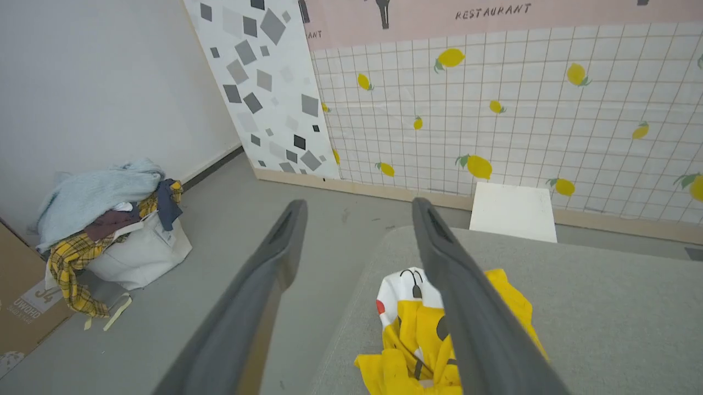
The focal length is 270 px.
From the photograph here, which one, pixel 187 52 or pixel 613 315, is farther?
pixel 187 52

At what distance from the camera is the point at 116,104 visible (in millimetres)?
1149

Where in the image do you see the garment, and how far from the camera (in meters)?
[403, 334], 0.316 meters

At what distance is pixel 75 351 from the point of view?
2.697ft

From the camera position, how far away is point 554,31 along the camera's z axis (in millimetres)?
625

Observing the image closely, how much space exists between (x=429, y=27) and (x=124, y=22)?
1277mm

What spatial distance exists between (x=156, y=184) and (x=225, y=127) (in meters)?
0.805

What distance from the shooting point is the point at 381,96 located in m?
0.908

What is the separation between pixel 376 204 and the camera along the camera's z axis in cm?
115.9

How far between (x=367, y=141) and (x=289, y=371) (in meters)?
0.782

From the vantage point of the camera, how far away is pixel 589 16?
0.582m

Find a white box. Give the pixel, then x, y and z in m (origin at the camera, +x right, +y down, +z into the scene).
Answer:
(513,217), at (0.483, 0.089, 0.779)

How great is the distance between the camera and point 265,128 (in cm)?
121.5

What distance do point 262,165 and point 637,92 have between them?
4.583 ft

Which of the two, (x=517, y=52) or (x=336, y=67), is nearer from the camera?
(x=517, y=52)

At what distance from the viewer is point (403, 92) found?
86.9 centimetres

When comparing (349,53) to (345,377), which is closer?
(345,377)

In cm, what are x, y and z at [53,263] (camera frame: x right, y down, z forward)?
(-90.0, 23.3, 76.6)

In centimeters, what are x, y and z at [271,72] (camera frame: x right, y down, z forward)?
(-30.0, -44.5, 102.7)
